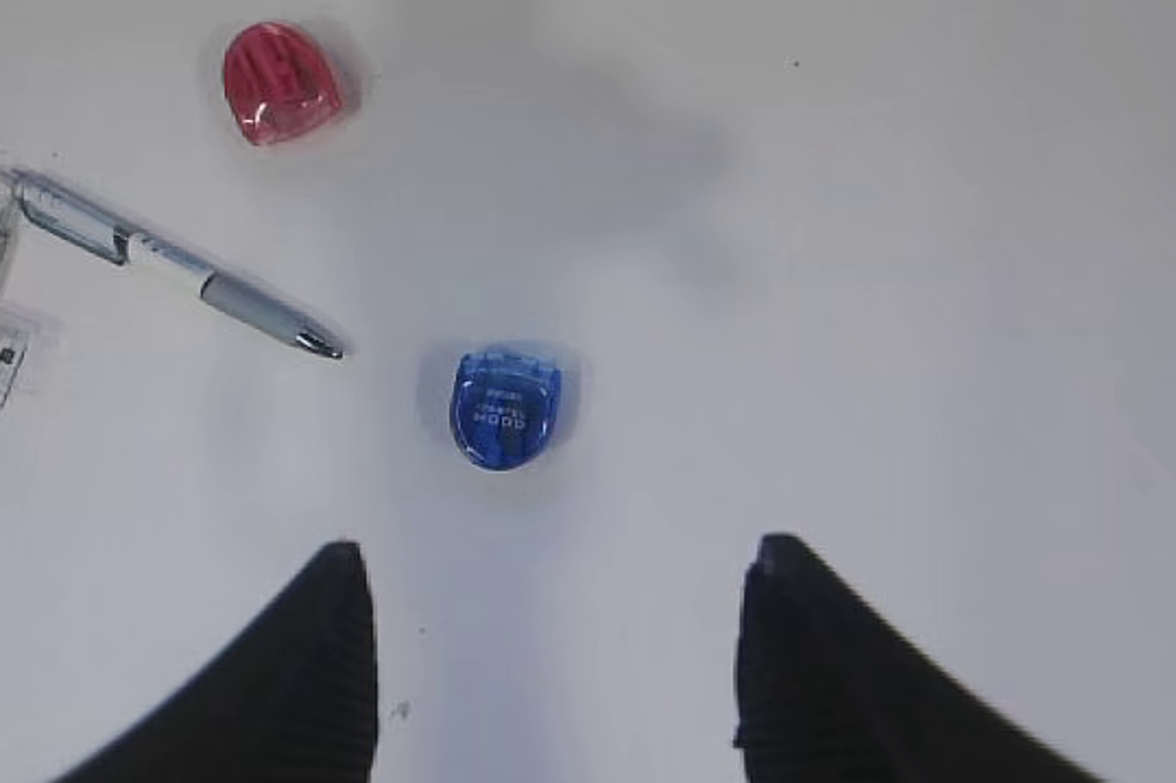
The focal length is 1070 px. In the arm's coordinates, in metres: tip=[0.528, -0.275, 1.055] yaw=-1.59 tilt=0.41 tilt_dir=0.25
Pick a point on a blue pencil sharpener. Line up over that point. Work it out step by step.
Blue pencil sharpener: at (509, 406)
Where the gripper would land: (621, 393)
Error right in the image ≈ -0.039 m
Error up in the image ≈ -0.004 m
Image right, in the arm's axes = (cos(yaw), sin(yaw)) = (cos(-1.59), sin(-1.59)) = (-0.019, -1.000)
Image up, in the arm's axes = (-sin(yaw), cos(yaw)) = (1.000, -0.019)
Move = error right · image right + error up · image up = -0.039 · (-0.019, -1.000) + (-0.004) · (1.000, -0.019) = (-0.003, 0.039) m
Target = tip + move = (0.528, -0.275) + (-0.003, 0.039) = (0.525, -0.236) m
Length of the move = √((-0.003)² + 0.039²) = 0.039 m
Lined up to begin with (within 0.02 m)? 0.039 ≥ 0.02, so no
